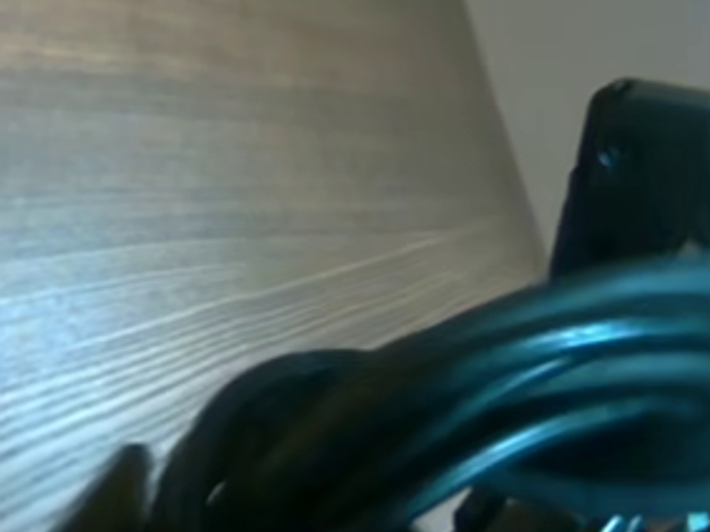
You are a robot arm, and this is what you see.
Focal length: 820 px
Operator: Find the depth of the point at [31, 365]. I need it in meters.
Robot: About 0.295 m from the camera.
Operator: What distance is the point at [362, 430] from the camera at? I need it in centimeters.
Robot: 8.5 cm, roughly.
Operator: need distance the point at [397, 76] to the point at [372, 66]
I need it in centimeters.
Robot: 4.5 cm or so.
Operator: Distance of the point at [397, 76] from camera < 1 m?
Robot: yep
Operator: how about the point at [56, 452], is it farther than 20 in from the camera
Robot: nope
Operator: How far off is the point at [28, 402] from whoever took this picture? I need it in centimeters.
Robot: Estimated at 29.0 cm.
